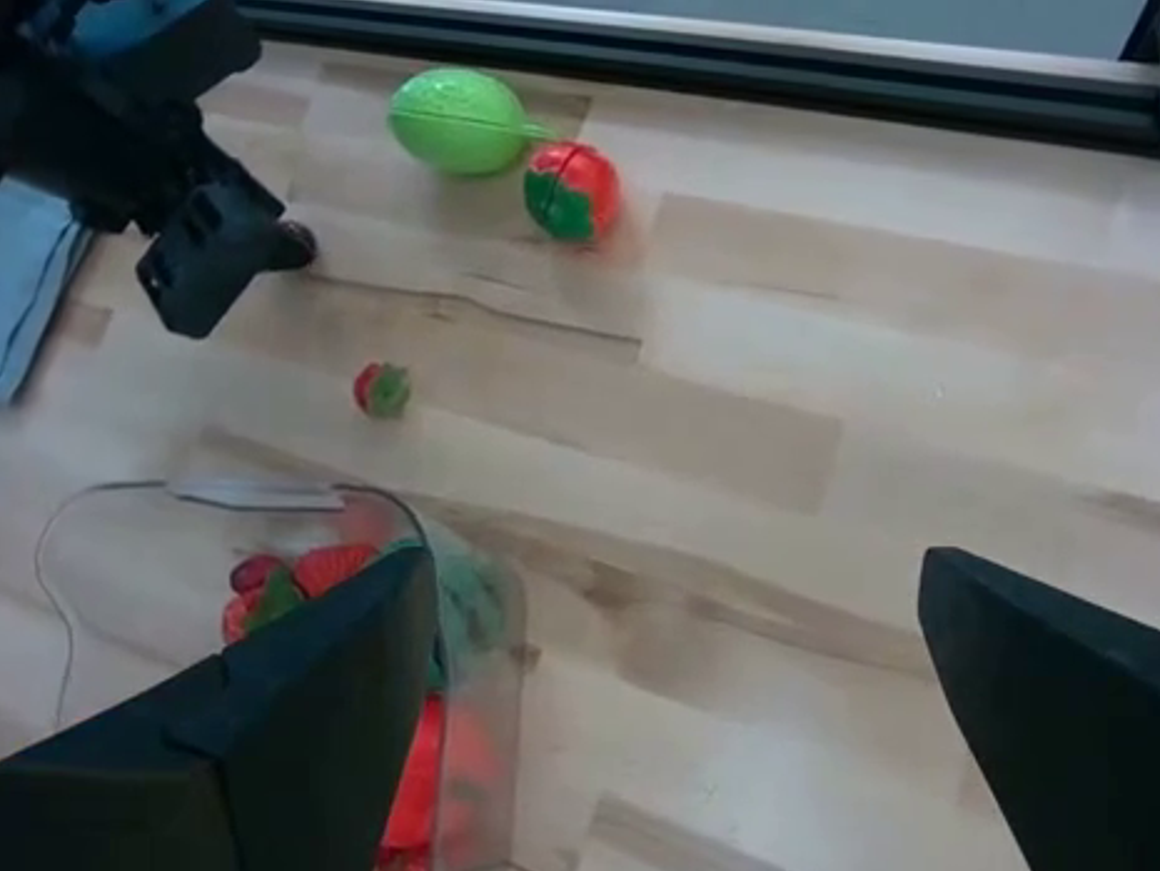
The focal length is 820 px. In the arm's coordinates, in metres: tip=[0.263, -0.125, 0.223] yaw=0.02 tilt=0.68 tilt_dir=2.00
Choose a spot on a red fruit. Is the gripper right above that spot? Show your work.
Red fruit: pixel (248, 575)
Spot straight below the gripper: (831, 631)
Gap right in the image: about -0.262 m
Gap up in the image: about 0.026 m
Image right, in the arm's axes = (cos(yaw), sin(yaw)) = (cos(0.02), sin(0.02)) = (1.000, 0.020)
Image up, in the arm's axes = (-sin(yaw), cos(yaw)) = (-0.020, 1.000)
Move = gap right * image right + gap up * image up = -0.262 * (1.000, 0.020) + 0.026 * (-0.020, 1.000) = (-0.263, 0.021) m
Goal = tip + move = (0.263, -0.125) + (-0.263, 0.021) = (0.000, -0.104) m
Length of the move = sqrt((-0.263)^2 + 0.021^2) = 0.264 m
Lined up (within 0.02 m)? 0.264 >= 0.02, so no
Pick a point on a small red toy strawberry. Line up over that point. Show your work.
Small red toy strawberry: pixel (382, 388)
Spot straight below the gripper: (831, 631)
Gap right in the image: about -0.198 m
Gap up in the image: about 0.113 m
Image right, in the arm's axes = (cos(yaw), sin(yaw)) = (cos(0.02), sin(0.02)) = (1.000, 0.020)
Image up, in the arm's axes = (-sin(yaw), cos(yaw)) = (-0.020, 1.000)
Move = gap right * image right + gap up * image up = -0.198 * (1.000, 0.020) + 0.113 * (-0.020, 1.000) = (-0.200, 0.109) m
Goal = tip + move = (0.263, -0.125) + (-0.200, 0.109) = (0.063, -0.016) m
Length of the move = sqrt((-0.200)^2 + 0.109^2) = 0.228 m
Lined up to begin with (within 0.02 m)? 0.228 >= 0.02, so no
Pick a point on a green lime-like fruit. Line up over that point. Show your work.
Green lime-like fruit: pixel (460, 123)
Spot straight below the gripper: (831, 631)
Gap right in the image: about -0.152 m
Gap up in the image: about 0.233 m
Image right, in the arm's axes = (cos(yaw), sin(yaw)) = (cos(0.02), sin(0.02)) = (1.000, 0.020)
Image up, in the arm's axes = (-sin(yaw), cos(yaw)) = (-0.020, 1.000)
Move = gap right * image right + gap up * image up = -0.152 * (1.000, 0.020) + 0.233 * (-0.020, 1.000) = (-0.157, 0.230) m
Goal = tip + move = (0.263, -0.125) + (-0.157, 0.230) = (0.106, 0.105) m
Length of the move = sqrt((-0.157)^2 + 0.230^2) = 0.278 m
Lined up to begin with (within 0.02 m)? 0.278 >= 0.02, so no
